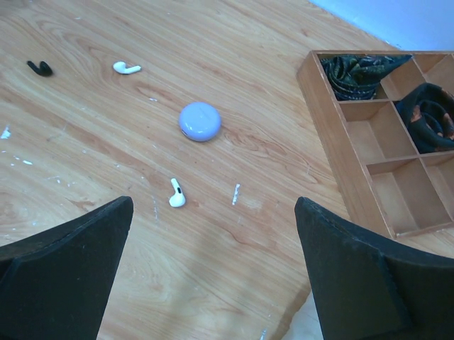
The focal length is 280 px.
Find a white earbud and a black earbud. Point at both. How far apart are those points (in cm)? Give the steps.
White earbud: pixel (177, 201), depth ≈ 28.6 cm
Black earbud: pixel (45, 70), depth ≈ 32.1 cm
Offset across the image ≈ 22.1 cm
Depth offset = 32.1 - 28.6 = 3.5 cm
Total distance = √(offset across the image² + depth offset²) = √(22.1² + 3.5²) = 22.4 cm
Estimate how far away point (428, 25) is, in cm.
48.0
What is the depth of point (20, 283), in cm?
6.9
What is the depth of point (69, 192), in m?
0.28
